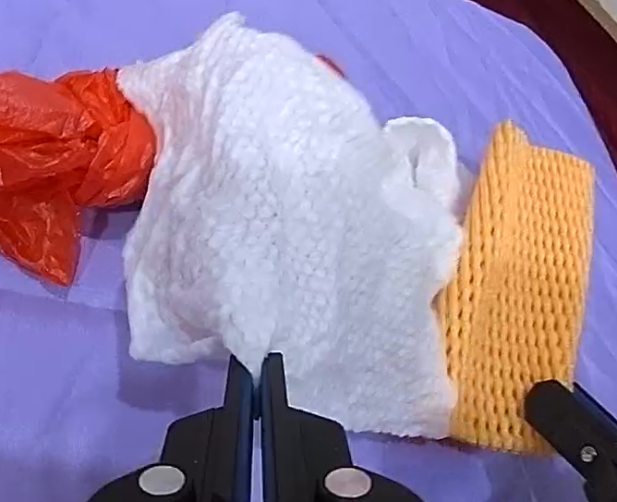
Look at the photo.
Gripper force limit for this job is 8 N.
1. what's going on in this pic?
A black gripper is pinching a textured white sheet on a purple surface, with red plastic on the left and orange foam netting on the right.
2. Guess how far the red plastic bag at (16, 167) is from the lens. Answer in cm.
15.5 centimeters
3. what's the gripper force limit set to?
The gripper force limit is 8 N.
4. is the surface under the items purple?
Yes, it's purple.
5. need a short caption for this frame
Gripper holding textured white sheet
